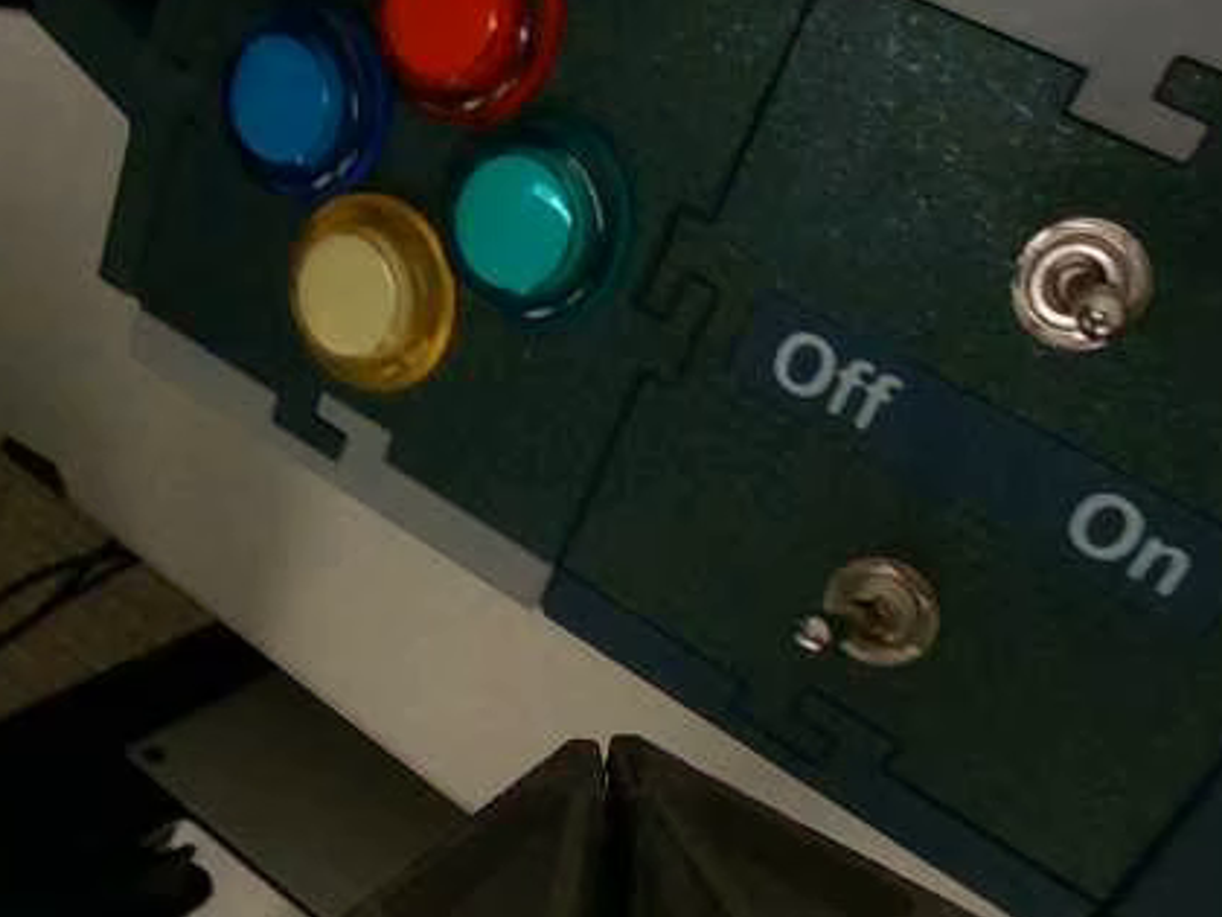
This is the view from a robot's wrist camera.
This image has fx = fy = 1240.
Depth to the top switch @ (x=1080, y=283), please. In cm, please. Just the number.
16.3

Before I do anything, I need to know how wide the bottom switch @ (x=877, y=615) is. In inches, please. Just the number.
0.7

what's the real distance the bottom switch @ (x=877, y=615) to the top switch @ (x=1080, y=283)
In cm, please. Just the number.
5.4

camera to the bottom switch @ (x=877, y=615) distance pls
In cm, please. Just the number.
18.6

